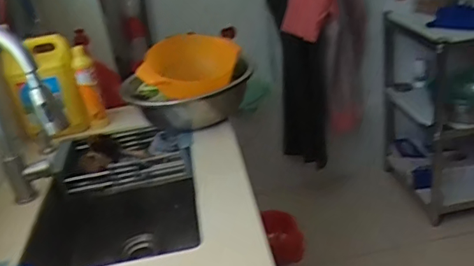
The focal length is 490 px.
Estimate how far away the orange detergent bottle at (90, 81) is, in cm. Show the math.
Edges: (76, 45), (101, 127)
Real span ~ 22.7 cm
Span in the image = sqrt((101 - 76)**2 + (127 - 45)**2) = 86 px
Distance = focal length * real span / span in the image = 490 * 22.7 / 86 = 129.3 cm
